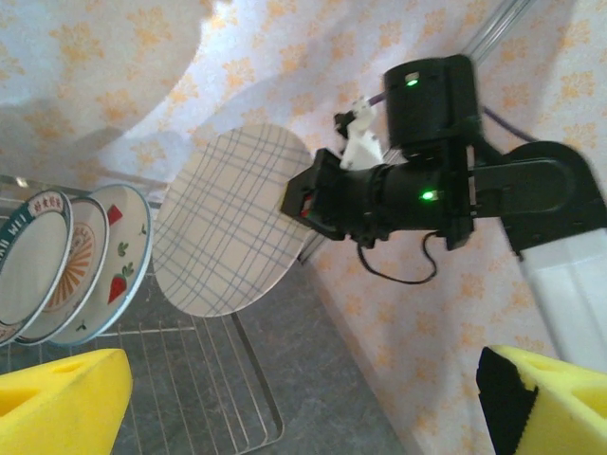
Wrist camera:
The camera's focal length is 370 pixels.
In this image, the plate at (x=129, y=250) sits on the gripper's left.
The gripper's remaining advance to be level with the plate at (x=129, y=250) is 0.315 metres.
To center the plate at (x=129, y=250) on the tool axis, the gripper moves 0.208 metres left and 0.145 metres down.
